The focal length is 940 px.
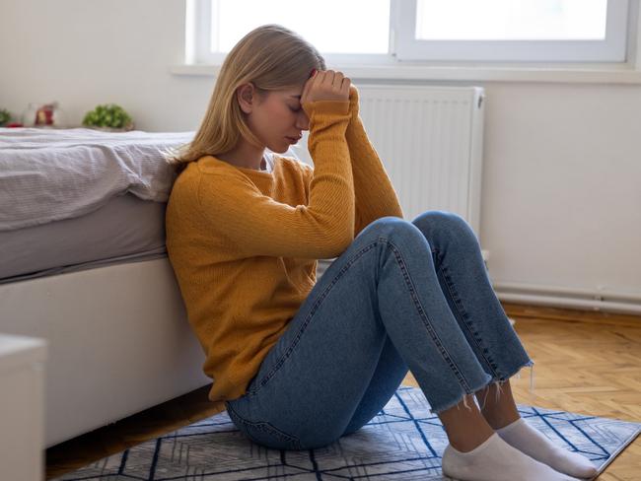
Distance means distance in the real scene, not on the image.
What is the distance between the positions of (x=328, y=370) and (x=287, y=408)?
0.36ft

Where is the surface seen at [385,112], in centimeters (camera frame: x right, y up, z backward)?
(21, 42, -309)

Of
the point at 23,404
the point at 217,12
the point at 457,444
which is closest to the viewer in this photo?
the point at 23,404

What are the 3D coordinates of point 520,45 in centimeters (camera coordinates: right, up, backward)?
(66, 64, -311)

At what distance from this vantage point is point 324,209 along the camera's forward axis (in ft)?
4.94

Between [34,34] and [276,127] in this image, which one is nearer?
[276,127]

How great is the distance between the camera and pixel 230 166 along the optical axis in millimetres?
1555

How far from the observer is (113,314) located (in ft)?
5.25

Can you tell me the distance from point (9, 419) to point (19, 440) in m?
0.02

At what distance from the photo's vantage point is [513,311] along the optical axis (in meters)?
3.05

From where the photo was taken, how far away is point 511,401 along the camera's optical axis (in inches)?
63.2

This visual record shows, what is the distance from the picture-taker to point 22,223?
1396 mm

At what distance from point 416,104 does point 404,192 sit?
290 millimetres

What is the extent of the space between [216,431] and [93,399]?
0.29m

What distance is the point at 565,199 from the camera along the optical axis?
3.03 m

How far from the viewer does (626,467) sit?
1.66m

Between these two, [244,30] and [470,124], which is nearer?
[470,124]

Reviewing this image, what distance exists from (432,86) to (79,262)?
1.82 m

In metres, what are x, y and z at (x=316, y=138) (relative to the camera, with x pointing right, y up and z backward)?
(-0.01, 0.17, -1.58)

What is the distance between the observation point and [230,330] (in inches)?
62.4

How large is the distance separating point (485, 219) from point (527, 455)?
1.70 meters

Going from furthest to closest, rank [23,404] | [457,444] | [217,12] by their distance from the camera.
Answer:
1. [217,12]
2. [457,444]
3. [23,404]

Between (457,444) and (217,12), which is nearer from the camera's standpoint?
(457,444)
